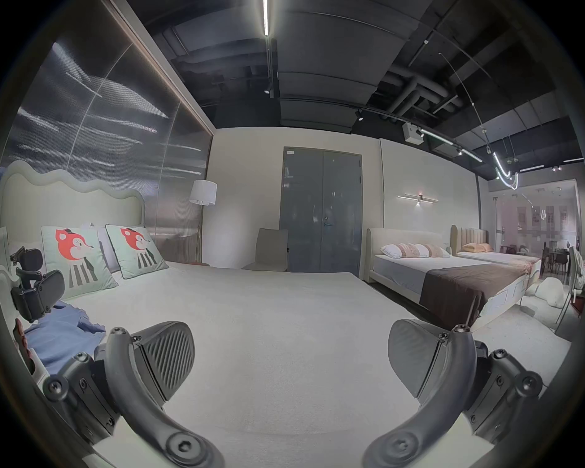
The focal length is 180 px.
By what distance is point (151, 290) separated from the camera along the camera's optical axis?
650 millimetres

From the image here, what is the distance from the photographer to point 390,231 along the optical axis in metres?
2.79

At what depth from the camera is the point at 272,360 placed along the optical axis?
1.176 feet

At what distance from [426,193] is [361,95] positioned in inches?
96.35

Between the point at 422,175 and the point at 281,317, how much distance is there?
4.04m

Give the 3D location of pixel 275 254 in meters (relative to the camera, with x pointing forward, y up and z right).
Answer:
(2.013, -0.235, -0.193)

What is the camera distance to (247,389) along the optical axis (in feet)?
0.83

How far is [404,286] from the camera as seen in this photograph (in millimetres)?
1761

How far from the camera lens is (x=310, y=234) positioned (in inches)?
115.74

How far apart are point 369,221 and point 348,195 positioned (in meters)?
0.59

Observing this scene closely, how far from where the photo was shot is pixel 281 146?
2.89 m

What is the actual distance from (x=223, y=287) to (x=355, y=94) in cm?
275.7

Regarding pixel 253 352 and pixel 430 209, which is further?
pixel 430 209

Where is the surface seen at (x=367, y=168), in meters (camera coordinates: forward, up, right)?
(2.971, 1.225, 1.408)

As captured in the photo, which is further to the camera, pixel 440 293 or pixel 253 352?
pixel 440 293

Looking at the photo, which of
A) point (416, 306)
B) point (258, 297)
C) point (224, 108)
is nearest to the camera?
point (258, 297)

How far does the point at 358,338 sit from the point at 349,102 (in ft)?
9.42

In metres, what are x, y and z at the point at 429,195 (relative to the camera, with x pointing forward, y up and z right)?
(2.989, 0.847, 2.945)

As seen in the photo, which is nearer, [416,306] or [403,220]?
[416,306]

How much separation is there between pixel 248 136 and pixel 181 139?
4.273 ft

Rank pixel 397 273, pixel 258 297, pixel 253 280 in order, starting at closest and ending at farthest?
pixel 258 297
pixel 253 280
pixel 397 273

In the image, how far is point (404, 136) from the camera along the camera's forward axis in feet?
9.78

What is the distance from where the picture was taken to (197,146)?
240.1cm
